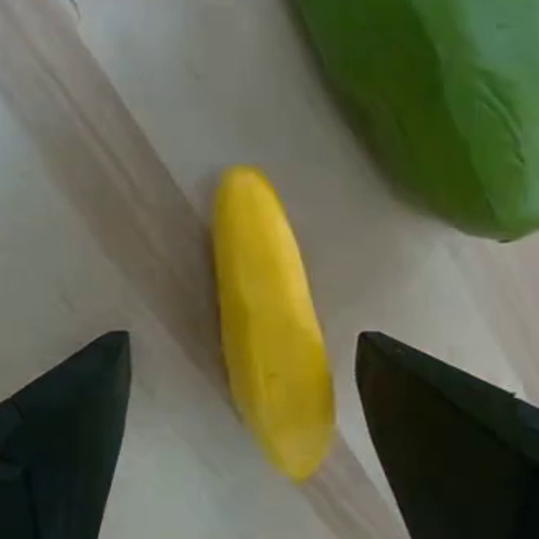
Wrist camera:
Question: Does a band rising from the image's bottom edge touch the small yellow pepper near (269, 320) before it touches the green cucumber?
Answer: Yes

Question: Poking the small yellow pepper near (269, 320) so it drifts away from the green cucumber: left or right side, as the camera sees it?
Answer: Right

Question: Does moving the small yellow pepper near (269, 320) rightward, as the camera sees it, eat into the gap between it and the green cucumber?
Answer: Yes

